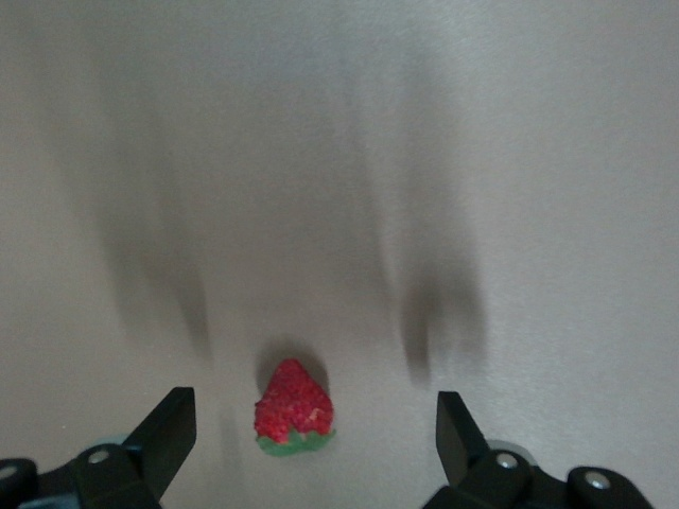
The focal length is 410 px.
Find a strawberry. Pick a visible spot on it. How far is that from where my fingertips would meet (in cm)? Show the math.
Where the fingertips would meet: pixel (317, 414), depth ≈ 16.4 cm
Strawberry: pixel (293, 413), depth ≈ 15.3 cm
Ahead = object depth − fingertip depth = 15.3 − 16.4 = -1.1 cm
Right of the fingertips ≈ -0.8 cm
Down from the fingertips ≈ -0.5 cm
Distance = √(ahead² + right² + down²) = √((-1.1)² + (-0.8)² + (-0.5)²) = 1.4 cm
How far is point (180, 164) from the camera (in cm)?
16.8
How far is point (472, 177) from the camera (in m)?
0.15
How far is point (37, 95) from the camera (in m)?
0.17
